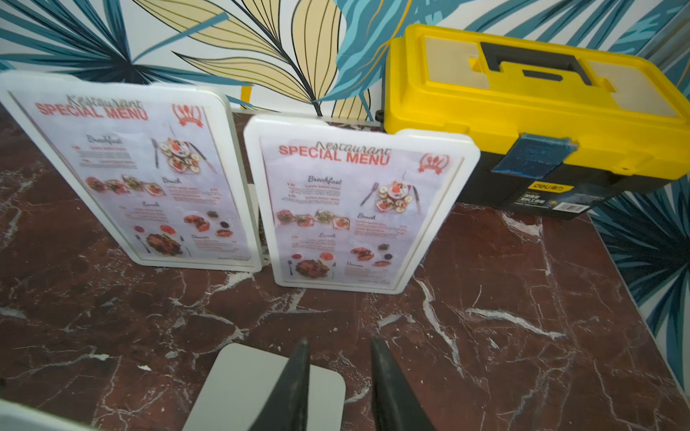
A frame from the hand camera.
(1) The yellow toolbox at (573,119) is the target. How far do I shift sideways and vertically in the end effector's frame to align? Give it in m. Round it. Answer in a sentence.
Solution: Go 0.25 meters right and 0.05 meters up.
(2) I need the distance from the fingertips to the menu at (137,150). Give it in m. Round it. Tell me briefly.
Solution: Around 0.24 meters, I'd say.
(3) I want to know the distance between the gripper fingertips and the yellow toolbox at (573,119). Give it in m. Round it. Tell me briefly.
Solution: Looks like 0.34 meters.
